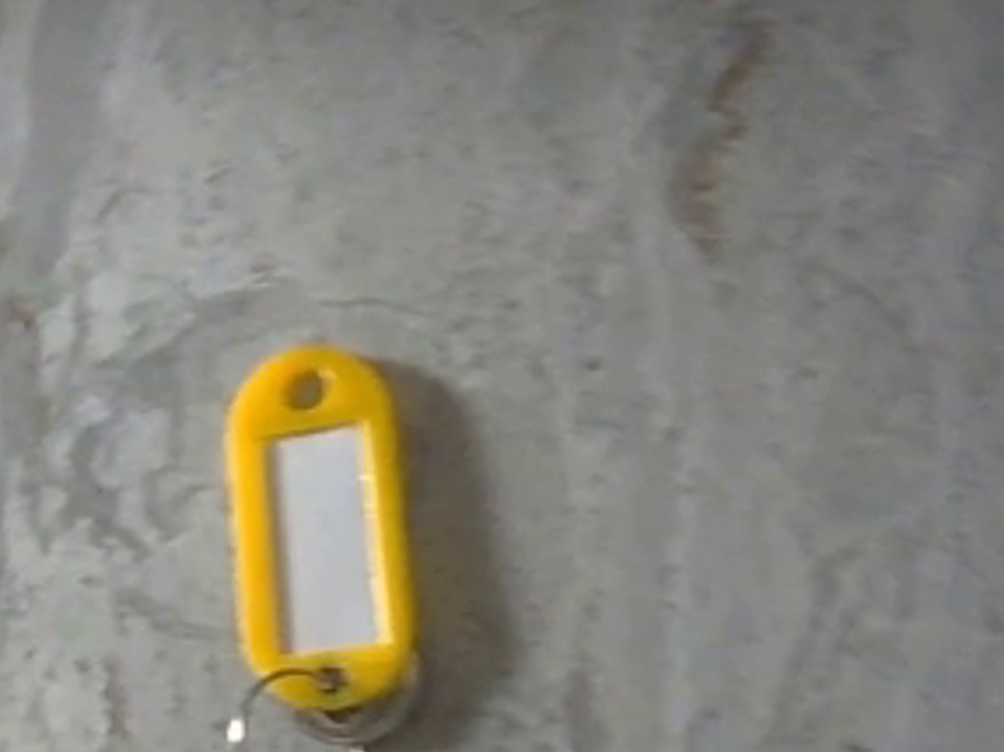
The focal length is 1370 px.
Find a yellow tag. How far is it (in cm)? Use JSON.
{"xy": [327, 603], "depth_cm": 17.6}
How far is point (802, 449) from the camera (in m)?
0.172
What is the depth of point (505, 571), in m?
0.175
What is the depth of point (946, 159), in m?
0.177
